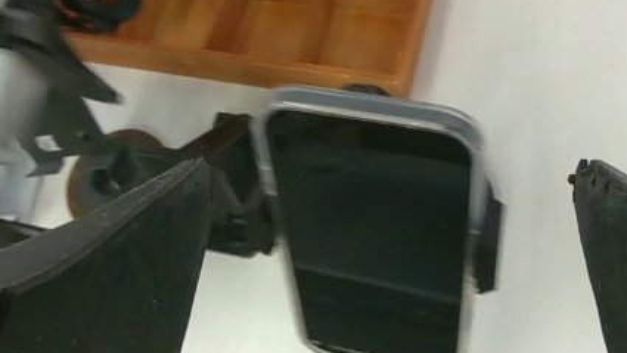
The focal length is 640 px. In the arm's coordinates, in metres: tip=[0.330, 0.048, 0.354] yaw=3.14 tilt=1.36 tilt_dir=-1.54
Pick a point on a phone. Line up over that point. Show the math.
Phone: at (368, 158)
Where the gripper would land: (428, 256)
Gap right in the image ≈ -0.015 m
Gap up in the image ≈ 0.024 m
Image right, in the arm's axes = (cos(yaw), sin(yaw)) = (cos(3.14), sin(3.14)) = (-1.000, 0.002)
Image up, in the arm's axes = (-sin(yaw), cos(yaw)) = (-0.002, -1.000)
Move = gap right × image right + gap up × image up = -0.015 × (-1.000, 0.002) + 0.024 × (-0.002, -1.000) = (0.015, -0.024) m
Goal = tip + move = (0.330, 0.048) + (0.015, -0.024) = (0.345, 0.024) m
Distance to move = √(0.015² + (-0.024)²) = 0.028 m
Lined up before moving (within 0.02 m)? 0.028 ≥ 0.02, so no
